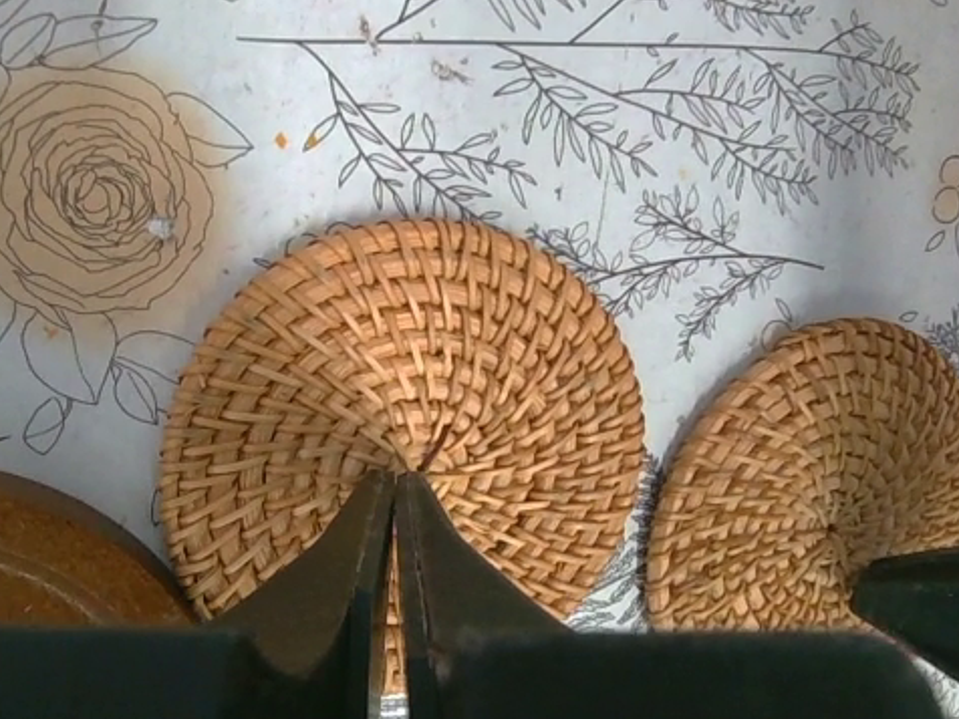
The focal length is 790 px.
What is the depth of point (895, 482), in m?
0.196
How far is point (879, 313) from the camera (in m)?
0.191
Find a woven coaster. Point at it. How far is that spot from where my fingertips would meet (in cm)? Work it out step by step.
Where the fingertips would meet: at (390, 487), depth ~ 14.9 cm
Woven coaster: at (434, 347), depth ~ 14.6 cm
Ahead = object depth - fingertip depth = 14.6 - 14.9 = -0.3 cm
Right of the fingertips ~ 0.8 cm
Down from the fingertips ~ -2.6 cm
Total distance = sqrt(ahead**2 + right**2 + down**2) = sqrt((-0.3)**2 + 0.8**2 + (-2.6)**2) = 2.7 cm
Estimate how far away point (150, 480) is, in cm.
14.3
